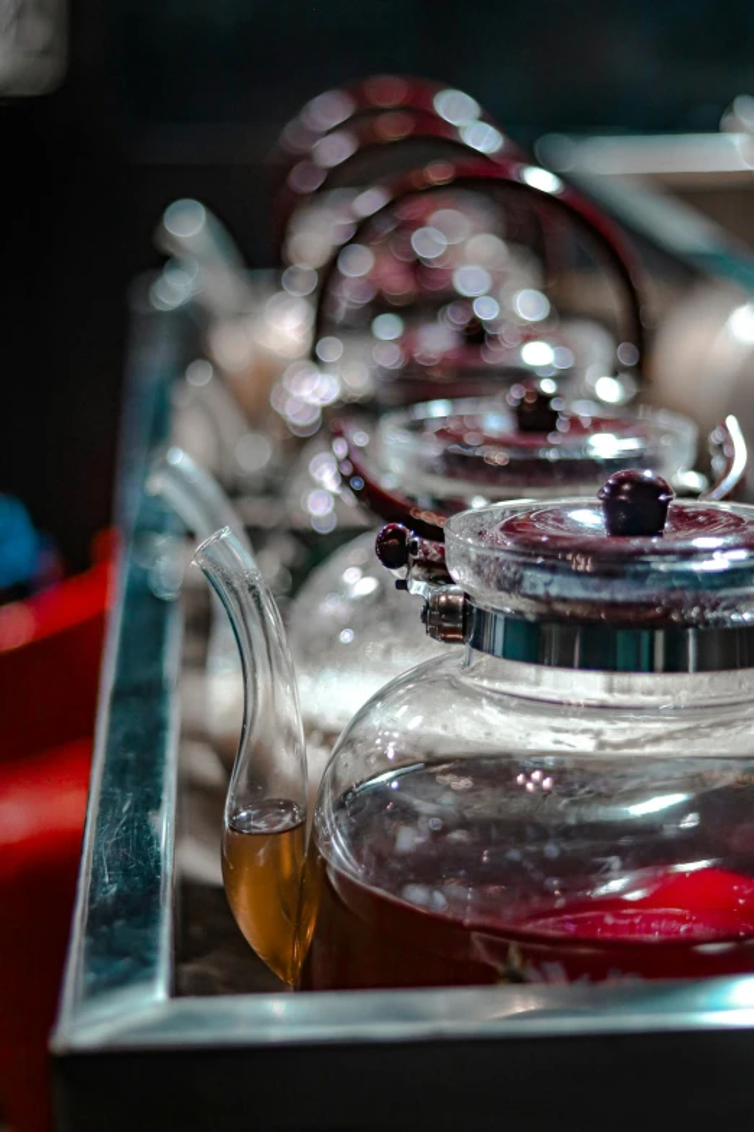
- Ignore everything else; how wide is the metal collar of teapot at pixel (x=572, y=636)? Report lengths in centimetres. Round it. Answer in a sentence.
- To fit around the metal collar of teapot at pixel (x=572, y=636), the fingers should spread 9 cm.
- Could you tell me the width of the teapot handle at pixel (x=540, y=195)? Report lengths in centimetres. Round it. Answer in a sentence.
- Measured across, the teapot handle at pixel (x=540, y=195) comes to 13 cm.
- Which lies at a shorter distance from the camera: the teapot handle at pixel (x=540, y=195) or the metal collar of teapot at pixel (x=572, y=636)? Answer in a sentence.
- Looking at the teapot handle at pixel (x=540, y=195) and the metal collar of teapot at pixel (x=572, y=636), the camera sits closer to the metal collar of teapot.
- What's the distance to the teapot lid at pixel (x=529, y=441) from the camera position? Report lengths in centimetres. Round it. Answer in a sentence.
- The camera is separated from the teapot lid at pixel (x=529, y=441) by 68 cm.
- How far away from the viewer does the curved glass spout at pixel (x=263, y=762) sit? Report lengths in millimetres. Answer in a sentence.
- The curved glass spout at pixel (x=263, y=762) has a depth from the camera of 543 mm.
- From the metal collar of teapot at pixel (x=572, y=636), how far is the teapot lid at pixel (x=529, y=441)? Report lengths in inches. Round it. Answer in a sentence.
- distance from the metal collar of teapot at pixel (x=572, y=636) to the teapot lid at pixel (x=529, y=441) is roughly 8 in
